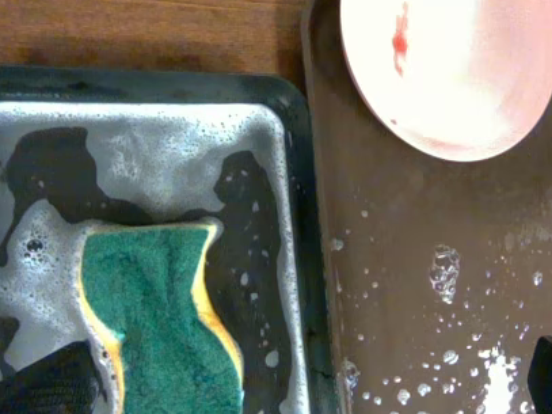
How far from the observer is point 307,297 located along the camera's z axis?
10.83 inches

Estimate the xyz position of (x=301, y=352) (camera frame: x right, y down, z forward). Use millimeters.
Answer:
(16, 90, 272)

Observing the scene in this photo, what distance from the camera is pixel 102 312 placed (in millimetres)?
228

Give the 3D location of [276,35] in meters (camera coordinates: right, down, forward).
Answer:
(0.001, -0.118, 0.306)

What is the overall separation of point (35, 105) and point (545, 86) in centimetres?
35.8

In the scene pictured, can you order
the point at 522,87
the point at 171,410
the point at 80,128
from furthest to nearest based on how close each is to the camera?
the point at 522,87 > the point at 80,128 > the point at 171,410

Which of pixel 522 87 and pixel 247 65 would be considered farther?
pixel 522 87

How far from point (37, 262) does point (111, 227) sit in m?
0.04

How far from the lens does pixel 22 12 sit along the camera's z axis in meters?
0.27

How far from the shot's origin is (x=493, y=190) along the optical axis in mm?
332

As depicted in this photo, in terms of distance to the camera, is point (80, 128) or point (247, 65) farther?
point (247, 65)

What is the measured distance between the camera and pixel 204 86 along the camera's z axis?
269mm

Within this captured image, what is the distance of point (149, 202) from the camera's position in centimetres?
26.5

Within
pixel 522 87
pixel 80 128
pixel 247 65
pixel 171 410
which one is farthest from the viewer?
pixel 522 87

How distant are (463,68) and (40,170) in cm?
30.1

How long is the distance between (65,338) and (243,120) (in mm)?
160

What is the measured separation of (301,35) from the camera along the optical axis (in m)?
0.30

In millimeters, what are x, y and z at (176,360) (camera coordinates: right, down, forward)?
(-51, 80, 234)

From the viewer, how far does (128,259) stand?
9.17 inches

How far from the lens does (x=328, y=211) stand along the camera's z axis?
0.30 meters

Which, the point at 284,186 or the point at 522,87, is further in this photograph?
the point at 522,87

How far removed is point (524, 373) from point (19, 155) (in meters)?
0.37

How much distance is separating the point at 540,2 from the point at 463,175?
158mm
